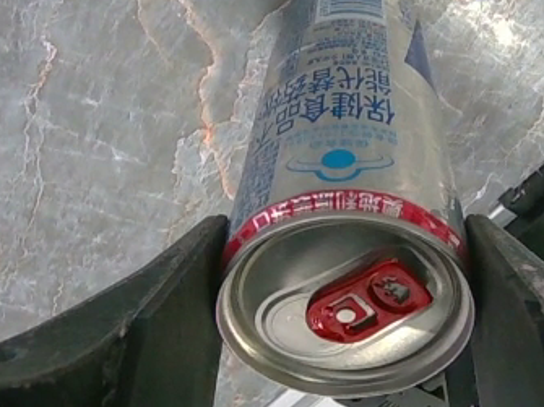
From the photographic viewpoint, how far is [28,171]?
283mm

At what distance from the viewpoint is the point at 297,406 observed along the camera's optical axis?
37.1 centimetres

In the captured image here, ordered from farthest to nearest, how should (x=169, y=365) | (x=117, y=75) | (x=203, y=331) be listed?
(x=117, y=75)
(x=203, y=331)
(x=169, y=365)

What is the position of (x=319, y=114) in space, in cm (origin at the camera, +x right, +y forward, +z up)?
(1.1, 14.2, 2.0)

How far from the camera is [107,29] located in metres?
0.237

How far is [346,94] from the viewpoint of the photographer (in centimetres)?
14.6

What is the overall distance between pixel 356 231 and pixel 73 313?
0.052 m

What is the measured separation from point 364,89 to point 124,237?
18.2cm

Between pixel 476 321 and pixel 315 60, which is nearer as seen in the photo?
pixel 476 321

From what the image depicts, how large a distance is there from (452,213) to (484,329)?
24mm

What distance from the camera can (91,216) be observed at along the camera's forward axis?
0.970 feet

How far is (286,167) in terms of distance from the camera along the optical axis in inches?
5.20

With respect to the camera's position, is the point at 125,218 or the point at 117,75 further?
the point at 125,218

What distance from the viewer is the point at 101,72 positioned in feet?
0.815

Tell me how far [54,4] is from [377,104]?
0.145 metres

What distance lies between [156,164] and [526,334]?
206 mm

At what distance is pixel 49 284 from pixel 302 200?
9.31 inches

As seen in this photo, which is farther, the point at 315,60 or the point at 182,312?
the point at 315,60

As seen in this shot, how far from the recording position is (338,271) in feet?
0.407

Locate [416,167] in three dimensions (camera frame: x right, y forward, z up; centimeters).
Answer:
(3.0, 12.9, 0.7)

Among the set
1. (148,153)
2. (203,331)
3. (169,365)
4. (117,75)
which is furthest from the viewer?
(148,153)

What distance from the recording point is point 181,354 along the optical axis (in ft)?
0.346

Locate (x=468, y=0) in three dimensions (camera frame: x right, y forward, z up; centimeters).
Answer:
(7.0, 21.4, 7.2)
